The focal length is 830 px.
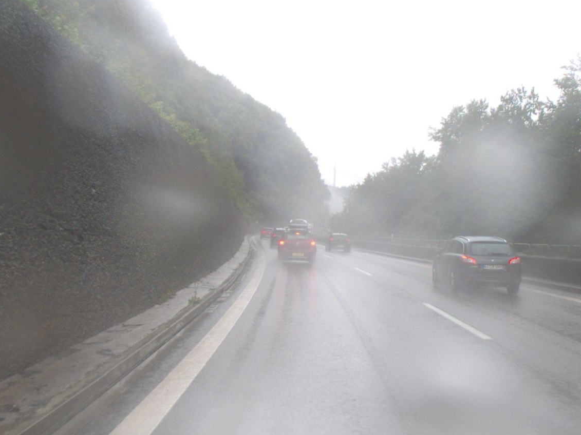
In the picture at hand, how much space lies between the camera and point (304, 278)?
36.2m

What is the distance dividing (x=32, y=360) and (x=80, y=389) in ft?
3.28

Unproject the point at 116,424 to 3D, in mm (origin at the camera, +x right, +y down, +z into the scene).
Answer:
(-1380, 1577, 6681)

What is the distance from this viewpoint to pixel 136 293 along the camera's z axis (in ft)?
45.0

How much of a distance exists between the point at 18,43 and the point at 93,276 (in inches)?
118

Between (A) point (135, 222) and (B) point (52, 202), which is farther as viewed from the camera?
(A) point (135, 222)

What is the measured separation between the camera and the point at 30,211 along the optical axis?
9494 millimetres

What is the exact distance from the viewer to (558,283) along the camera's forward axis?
23.7 meters

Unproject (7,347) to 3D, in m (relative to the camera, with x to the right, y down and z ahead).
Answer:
(-2.63, 1.15, 7.90)

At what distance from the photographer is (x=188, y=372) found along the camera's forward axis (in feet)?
29.8

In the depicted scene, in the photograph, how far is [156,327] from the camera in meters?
12.4

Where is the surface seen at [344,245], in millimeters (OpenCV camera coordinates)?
(4255, 2152, 65354)

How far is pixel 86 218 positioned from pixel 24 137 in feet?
6.82

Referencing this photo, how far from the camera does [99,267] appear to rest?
11.8 m

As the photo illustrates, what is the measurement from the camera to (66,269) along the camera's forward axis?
33.7ft

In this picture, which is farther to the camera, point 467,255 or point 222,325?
point 467,255

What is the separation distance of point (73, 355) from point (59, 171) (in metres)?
2.89

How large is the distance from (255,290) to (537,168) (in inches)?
1975

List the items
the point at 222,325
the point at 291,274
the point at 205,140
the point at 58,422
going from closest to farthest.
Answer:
the point at 58,422 < the point at 222,325 < the point at 205,140 < the point at 291,274

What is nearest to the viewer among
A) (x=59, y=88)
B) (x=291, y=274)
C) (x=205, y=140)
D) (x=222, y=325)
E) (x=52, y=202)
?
(x=52, y=202)

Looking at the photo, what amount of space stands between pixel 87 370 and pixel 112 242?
470 cm

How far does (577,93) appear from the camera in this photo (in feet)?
178

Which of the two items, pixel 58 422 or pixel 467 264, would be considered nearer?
pixel 58 422
